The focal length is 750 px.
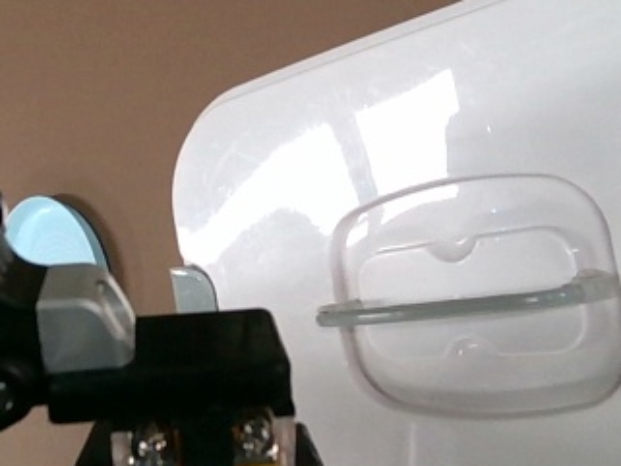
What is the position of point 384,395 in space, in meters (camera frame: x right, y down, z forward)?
(0.032, 0.073, 0.345)

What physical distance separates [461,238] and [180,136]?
1.173 feet

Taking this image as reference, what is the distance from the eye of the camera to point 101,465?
139 millimetres

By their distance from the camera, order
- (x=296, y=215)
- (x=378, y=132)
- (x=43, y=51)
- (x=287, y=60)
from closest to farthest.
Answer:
(x=378, y=132) → (x=296, y=215) → (x=287, y=60) → (x=43, y=51)

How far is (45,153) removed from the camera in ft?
2.406

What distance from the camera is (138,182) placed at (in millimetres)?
655

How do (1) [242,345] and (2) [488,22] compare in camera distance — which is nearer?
(1) [242,345]

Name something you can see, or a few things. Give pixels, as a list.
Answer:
- clear handle (482, 302)

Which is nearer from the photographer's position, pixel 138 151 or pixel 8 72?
pixel 138 151

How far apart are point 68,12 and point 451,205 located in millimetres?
515

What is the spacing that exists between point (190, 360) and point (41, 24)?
0.674 metres

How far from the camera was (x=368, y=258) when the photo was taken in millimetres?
341

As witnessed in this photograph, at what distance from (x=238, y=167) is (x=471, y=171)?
0.122 m

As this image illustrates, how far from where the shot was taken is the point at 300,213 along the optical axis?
0.359 metres

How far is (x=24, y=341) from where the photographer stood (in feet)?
0.423

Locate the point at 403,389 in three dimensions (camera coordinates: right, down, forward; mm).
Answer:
(40, 69, 339)

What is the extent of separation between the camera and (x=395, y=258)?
0.333m

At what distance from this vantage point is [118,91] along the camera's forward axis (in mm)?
659
